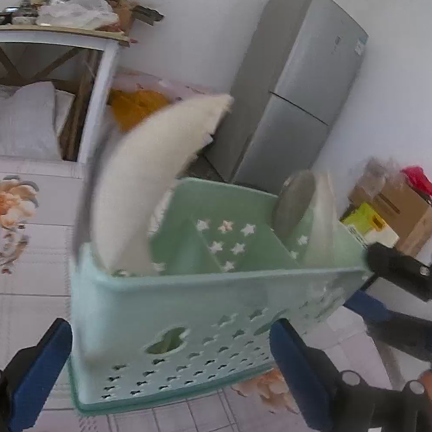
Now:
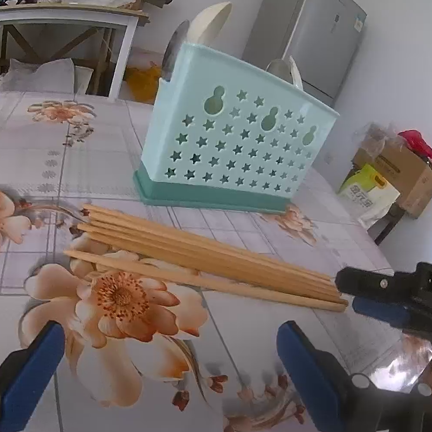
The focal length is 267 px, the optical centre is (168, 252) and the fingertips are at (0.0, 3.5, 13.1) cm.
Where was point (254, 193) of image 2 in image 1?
[232, 374]
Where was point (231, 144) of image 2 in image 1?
[199, 362]
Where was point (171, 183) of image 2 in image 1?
[109, 401]
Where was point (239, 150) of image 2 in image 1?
[212, 361]
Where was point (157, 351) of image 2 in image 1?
out of view
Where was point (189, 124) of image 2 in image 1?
[122, 368]
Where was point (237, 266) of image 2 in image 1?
out of view
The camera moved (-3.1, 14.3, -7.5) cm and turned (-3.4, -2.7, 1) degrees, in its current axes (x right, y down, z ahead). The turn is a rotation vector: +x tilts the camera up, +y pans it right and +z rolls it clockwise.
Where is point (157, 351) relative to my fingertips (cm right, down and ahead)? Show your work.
In image 1: out of view, so can't triangulate
Depth ≈ 13.6 cm
Right of the camera ≈ -0.6 cm
Down from the camera ≈ 5.3 cm
Offset = (right, down, depth) - fingertips = (-0.6, 5.3, 13.6) - (0.0, 3.5, 13.1) = (-0.6, 1.8, 0.5) cm
Between the fingers? no
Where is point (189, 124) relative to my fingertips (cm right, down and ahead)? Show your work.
In image 1: (122, 368)
Lens distortion: too large to triangulate
Depth ≈ 18.8 cm
Right of the camera ≈ 1.6 cm
Down from the camera ≈ -9.9 cm
Offset = (right, down, depth) - fingertips = (1.6, -9.9, 18.8) - (0.0, 3.5, 13.1) = (1.6, -13.4, 5.7) cm
Between the fingers? no
